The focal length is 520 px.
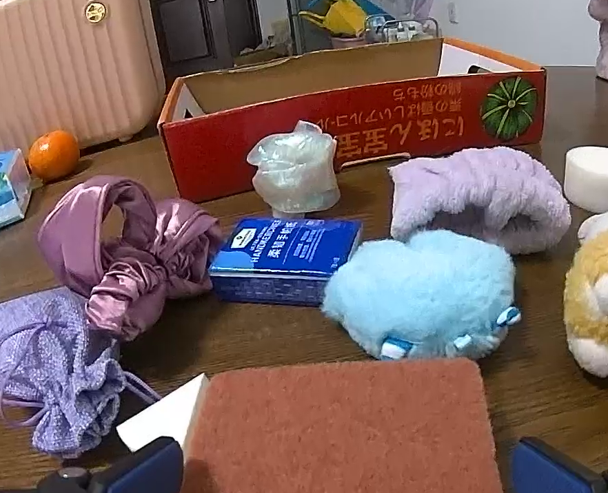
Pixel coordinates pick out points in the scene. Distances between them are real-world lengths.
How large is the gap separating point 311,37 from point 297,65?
8.595ft

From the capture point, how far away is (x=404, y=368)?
169 millimetres

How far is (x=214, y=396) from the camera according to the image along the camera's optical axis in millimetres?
172

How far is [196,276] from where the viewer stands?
0.965 ft

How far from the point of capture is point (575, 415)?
0.584ft

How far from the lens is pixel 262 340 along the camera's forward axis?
0.25 m

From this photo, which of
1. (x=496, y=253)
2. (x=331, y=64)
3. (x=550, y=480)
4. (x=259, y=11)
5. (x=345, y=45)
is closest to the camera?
(x=550, y=480)

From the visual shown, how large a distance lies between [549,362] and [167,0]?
4.92 m

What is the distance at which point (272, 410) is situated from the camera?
0.530 feet

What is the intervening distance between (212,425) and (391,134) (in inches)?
12.08

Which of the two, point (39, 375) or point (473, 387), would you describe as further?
point (39, 375)

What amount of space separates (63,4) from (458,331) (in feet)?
1.91

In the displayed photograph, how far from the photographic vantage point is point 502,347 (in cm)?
22.0

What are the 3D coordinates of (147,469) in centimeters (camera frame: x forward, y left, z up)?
(11.2, 3.9, -5.2)

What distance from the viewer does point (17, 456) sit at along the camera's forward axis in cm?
20.4

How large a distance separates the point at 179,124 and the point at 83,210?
0.16 meters

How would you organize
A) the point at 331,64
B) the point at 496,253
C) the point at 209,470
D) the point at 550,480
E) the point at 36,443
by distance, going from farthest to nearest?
the point at 331,64 > the point at 496,253 > the point at 36,443 > the point at 209,470 > the point at 550,480

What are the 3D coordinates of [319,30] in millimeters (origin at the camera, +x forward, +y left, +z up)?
(2923, -71, 1307)

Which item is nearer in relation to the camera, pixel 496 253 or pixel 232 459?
pixel 232 459

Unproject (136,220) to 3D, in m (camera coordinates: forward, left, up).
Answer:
(0.255, 0.085, 0.015)

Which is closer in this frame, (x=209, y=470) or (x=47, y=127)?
(x=209, y=470)

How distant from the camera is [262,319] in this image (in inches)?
10.47

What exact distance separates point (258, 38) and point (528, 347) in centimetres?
485.1
